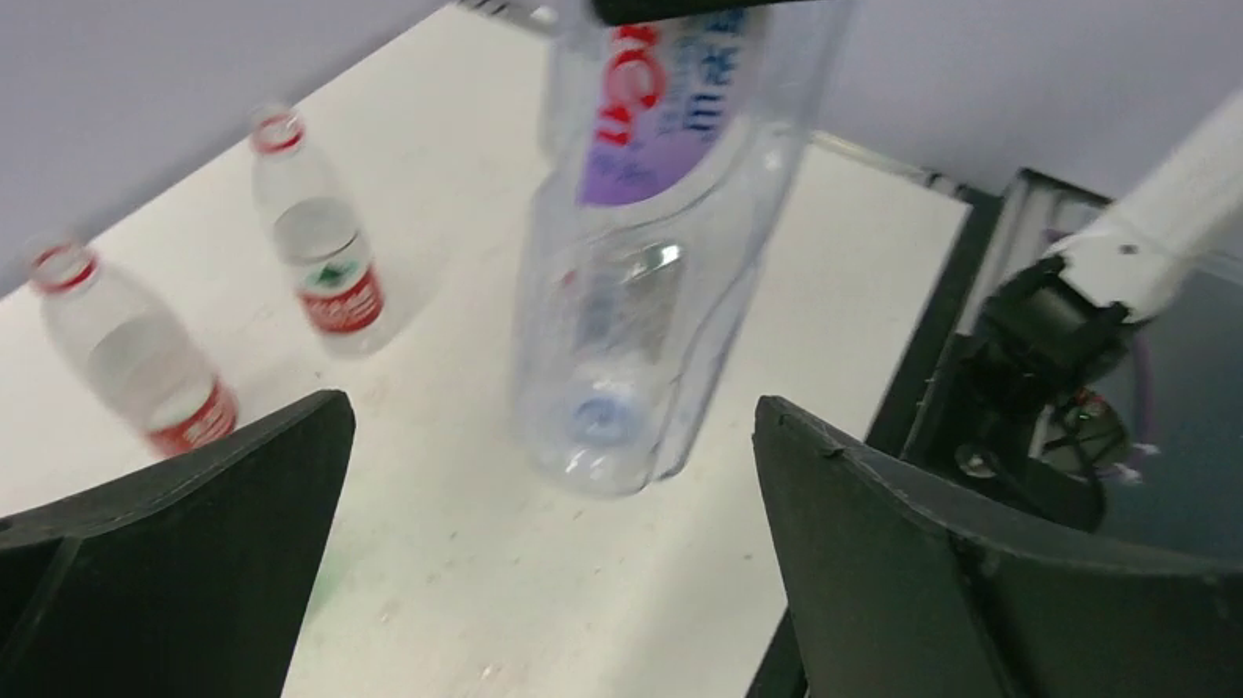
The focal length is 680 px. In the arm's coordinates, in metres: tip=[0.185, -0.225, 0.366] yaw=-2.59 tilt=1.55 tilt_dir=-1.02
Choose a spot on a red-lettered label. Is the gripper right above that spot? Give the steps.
Red-lettered label: at (168, 439)
Where the gripper would land: below the image
Gap right in the image ≈ -0.257 m
Gap up in the image ≈ 0.135 m
Image right, in the arm's axes = (cos(yaw), sin(yaw)) = (cos(-2.59), sin(-2.59)) = (-0.852, -0.524)
Image up, in the arm's axes = (-sin(yaw), cos(yaw)) = (0.524, -0.852)
Move = gap right × image right + gap up × image up = -0.257 × (-0.852, -0.524) + 0.135 × (0.524, -0.852) = (0.290, 0.020) m
New position = tip + move = (0.185, -0.225) + (0.290, 0.020) = (0.475, -0.205) m
Length of the move = √(0.290² + 0.020²) = 0.291 m
Lined up (within 0.02 m)? 0.291 ≥ 0.02, so no
